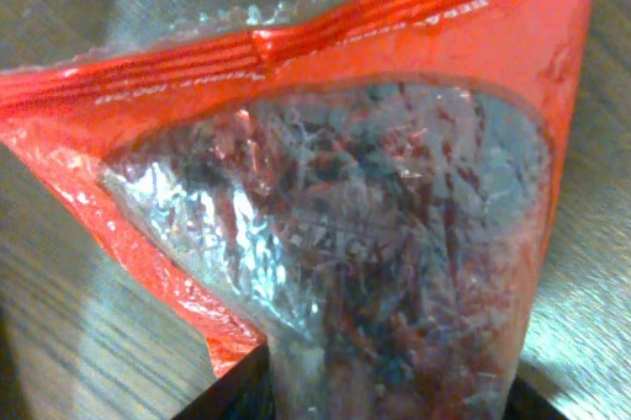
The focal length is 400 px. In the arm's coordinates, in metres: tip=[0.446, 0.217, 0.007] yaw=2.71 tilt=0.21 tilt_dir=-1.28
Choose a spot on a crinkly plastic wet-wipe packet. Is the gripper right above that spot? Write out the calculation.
Crinkly plastic wet-wipe packet: at (306, 166)
Where the gripper would land: (376, 336)
Error right in the picture ≈ -0.008 m
Error up in the picture ≈ 0.049 m
Picture right, in the arm's axes = (cos(yaw), sin(yaw)) = (cos(2.71), sin(2.71)) = (-0.908, 0.418)
Picture up, in the arm's axes = (-sin(yaw), cos(yaw)) = (-0.418, -0.908)
Move = error right · picture right + error up · picture up = -0.008 · (-0.908, 0.418) + 0.049 · (-0.418, -0.908) = (-0.013, -0.048) m
Goal = tip + move = (0.446, 0.217) + (-0.013, -0.048) = (0.433, 0.169) m
Length of the move = √((-0.013)² + (-0.048)²) = 0.050 m
Lined up (within 0.02 m)? 0.050 ≥ 0.02, so no
